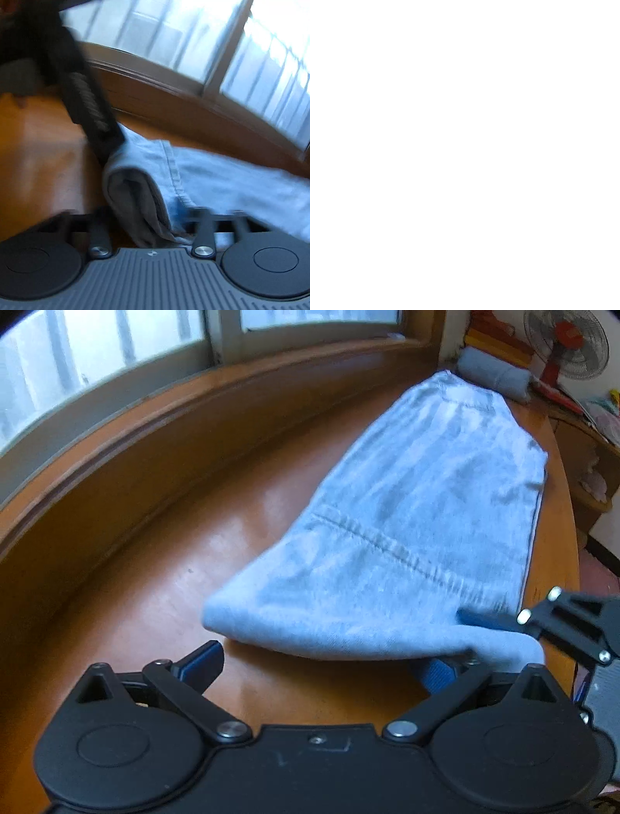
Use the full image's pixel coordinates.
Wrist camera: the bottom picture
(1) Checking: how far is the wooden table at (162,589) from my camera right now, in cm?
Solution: About 21.1 cm.
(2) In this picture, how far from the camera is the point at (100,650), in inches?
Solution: That's 7.0 in.
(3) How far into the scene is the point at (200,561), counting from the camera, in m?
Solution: 0.227 m or so.
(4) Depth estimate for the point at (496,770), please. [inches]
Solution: Roughly 1.6 in from the viewpoint.
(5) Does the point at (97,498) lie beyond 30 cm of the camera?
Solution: no
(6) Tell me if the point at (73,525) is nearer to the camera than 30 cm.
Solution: yes
